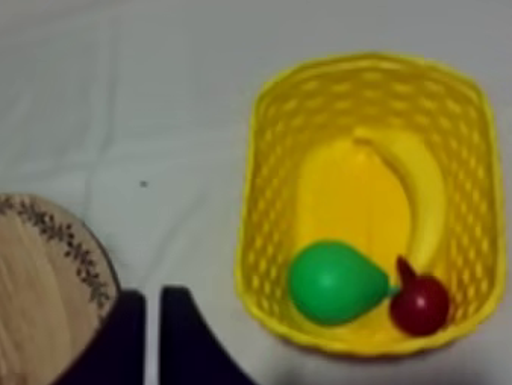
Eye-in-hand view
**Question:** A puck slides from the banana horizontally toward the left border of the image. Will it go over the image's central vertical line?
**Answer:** yes

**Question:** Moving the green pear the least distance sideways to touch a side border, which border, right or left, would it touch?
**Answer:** right

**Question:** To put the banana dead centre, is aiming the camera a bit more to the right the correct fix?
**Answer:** yes

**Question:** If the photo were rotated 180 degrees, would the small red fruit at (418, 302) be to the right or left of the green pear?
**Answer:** left

